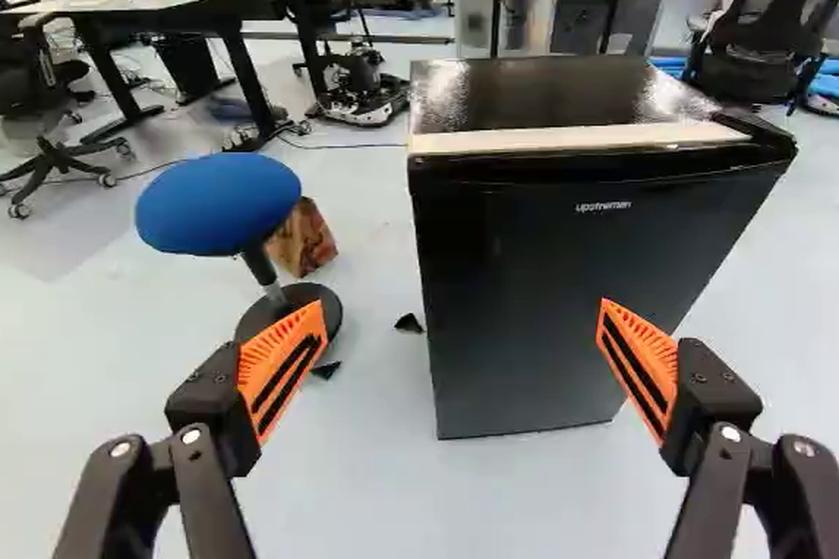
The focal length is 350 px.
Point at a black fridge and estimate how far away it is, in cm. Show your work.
Pixel: (576, 262)
Opposite edges: (417, 253), (753, 217)
Apparent span = √((753 - 417)² + (253 - 217)²) = 338 px
True span ≈ 45.6 cm
Distance = focal length · true span / apparent span = 350 · 45.6 / 338 = 47.2 cm
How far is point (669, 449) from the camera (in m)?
0.119
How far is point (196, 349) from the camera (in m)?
1.092
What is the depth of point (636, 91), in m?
0.545
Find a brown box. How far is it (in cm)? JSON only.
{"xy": [303, 239], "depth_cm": 122.1}
